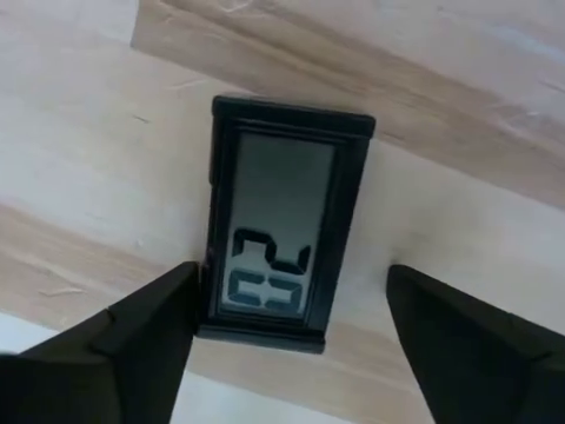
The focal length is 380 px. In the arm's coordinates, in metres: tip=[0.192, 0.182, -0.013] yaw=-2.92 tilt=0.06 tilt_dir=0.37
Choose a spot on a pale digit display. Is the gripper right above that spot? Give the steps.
Pale digit display: pixel (286, 224)
Where the gripper would land: (295, 278)
Error right in the image ≈ -0.003 m
Error up in the image ≈ 0.019 m
Image right, in the arm's axes = (cos(yaw), sin(yaw)) = (cos(-2.92), sin(-2.92)) = (-0.976, -0.220)
Image up, in the arm's axes = (-sin(yaw), cos(yaw)) = (0.220, -0.976)
Move = error right × image right + error up × image up = -0.003 × (-0.976, -0.220) + 0.019 × (0.220, -0.976) = (0.007, -0.018) m
Goal = tip + move = (0.192, 0.182) + (0.007, -0.018) = (0.199, 0.164) m
Distance to move = √(0.007² + (-0.018)²) = 0.019 m
Lined up (within 0.02 m)? 0.019 < 0.02, so yes
